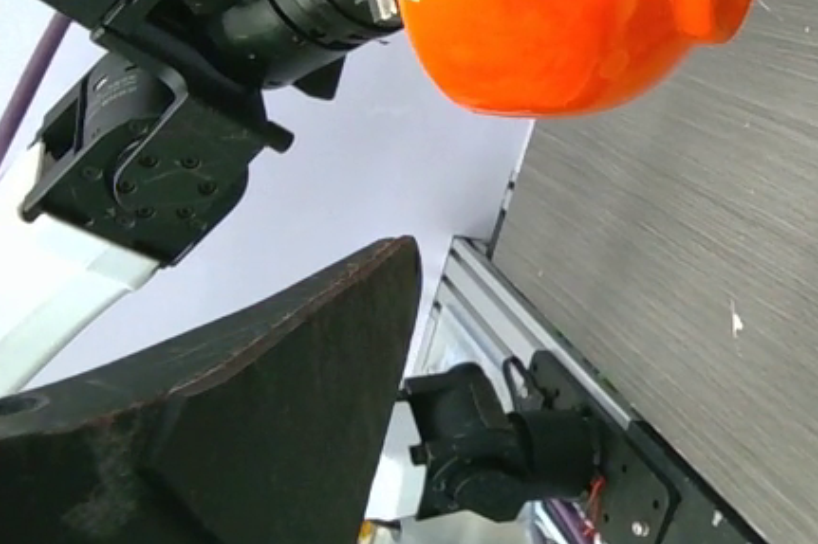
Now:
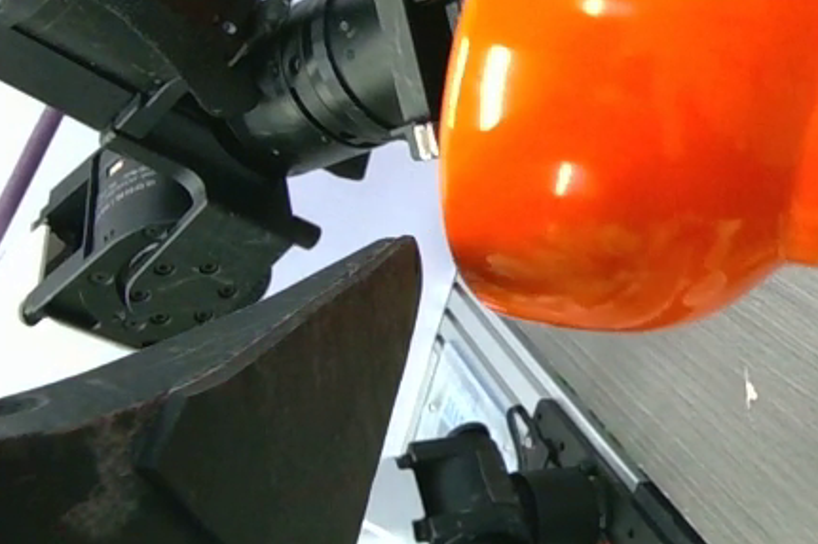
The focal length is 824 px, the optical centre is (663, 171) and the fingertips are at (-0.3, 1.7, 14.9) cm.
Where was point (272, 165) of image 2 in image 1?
[249, 74]
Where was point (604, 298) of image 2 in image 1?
[542, 74]
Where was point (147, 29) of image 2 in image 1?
out of view
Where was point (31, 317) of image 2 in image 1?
[29, 214]
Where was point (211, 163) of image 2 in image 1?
[192, 68]
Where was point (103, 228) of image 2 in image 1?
[91, 128]
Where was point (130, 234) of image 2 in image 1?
[115, 127]
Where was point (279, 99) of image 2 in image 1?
[255, 2]
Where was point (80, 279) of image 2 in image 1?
[72, 173]
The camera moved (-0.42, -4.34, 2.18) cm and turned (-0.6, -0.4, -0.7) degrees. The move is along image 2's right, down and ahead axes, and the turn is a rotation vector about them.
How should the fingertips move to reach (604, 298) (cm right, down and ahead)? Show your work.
Same point in image 1: (542, 74)
Lens distortion: small
Without the rotation = (542, 74) rotated by (0.6, 0.4, 0.7) degrees = (549, 64)
Shift in y = 64 - 298 = -234 px
Pixels from centre = 64 - 171 = -107 px
Depth = (focal length * move down - pixels from centre * move ahead) / shift = (824 * (-4.34) - (-107) * 2.18) / (-234) = (-3576.16 - (-233.26)) / (-234) = -3342.9 / (-234) = 14.3 cm
Right of the camera = (x - centre x) * depth / focal length = (604 - 663) * 14.3 / 824 = -1.0 cm
Down from the camera = (y - centre y) * depth / focal length = (298 - 171) * 14.3 / 824 = 2.2 cm
From the fingertips = (right, down, depth) - fingertips = (-1.0, 2.2, 14.3) - (-0.3, 1.7, 14.9) = (-0.7, 0.5, -0.6) cm
If I closed now, would that point be between the fingertips? yes
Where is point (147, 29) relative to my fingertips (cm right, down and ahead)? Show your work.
Same point in image 1: out of view, so can't triangulate
Depth by eye: about 23.4 cm
Right of the camera: about -14.8 cm
Down from the camera: about -4.1 cm
From the fingertips = (right, down, depth) - fingertips = (-14.8, -4.1, 23.4) - (-0.3, 1.7, 14.9) = (-14.5, -5.8, 8.5) cm
If I closed now, would that point be between the fingertips? no
